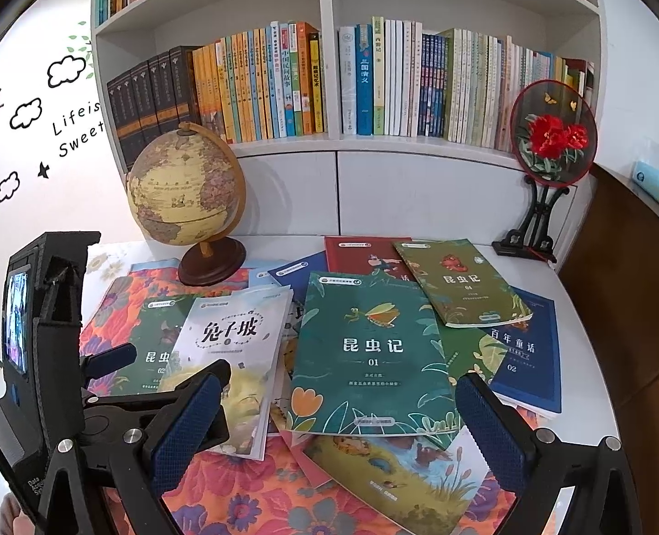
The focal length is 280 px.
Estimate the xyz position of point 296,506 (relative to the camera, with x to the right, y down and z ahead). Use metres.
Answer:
(-0.033, 0.224, 0.193)

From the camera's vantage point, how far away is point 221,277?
46.6 cm

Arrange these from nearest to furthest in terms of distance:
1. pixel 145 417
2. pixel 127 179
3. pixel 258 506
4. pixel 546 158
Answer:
1. pixel 145 417
2. pixel 258 506
3. pixel 546 158
4. pixel 127 179

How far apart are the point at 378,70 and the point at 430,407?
0.50 meters

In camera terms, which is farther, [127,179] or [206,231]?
[127,179]

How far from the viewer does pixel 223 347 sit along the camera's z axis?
1.072 ft

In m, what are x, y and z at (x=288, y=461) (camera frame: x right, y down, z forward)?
(-0.043, 0.192, 0.231)

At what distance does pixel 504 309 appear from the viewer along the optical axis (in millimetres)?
354

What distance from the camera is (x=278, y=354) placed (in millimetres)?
301

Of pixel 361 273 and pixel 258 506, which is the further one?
pixel 361 273

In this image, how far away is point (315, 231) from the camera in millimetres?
560

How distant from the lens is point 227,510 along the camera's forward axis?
0.19m

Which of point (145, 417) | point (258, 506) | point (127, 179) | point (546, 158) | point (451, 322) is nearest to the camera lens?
point (145, 417)

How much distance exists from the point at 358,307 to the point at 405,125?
1.100 ft

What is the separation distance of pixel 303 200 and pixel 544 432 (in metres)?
0.51

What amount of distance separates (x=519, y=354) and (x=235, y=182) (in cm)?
46.2

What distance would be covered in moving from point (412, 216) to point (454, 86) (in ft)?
0.87

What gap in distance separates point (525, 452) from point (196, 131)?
0.46 meters

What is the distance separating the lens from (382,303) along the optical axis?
0.35 m

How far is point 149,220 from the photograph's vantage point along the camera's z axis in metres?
0.34

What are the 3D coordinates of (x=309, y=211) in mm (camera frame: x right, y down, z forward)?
(-38, -107, 535)

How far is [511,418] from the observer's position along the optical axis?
0.215 ft

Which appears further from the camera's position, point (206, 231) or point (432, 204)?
point (432, 204)
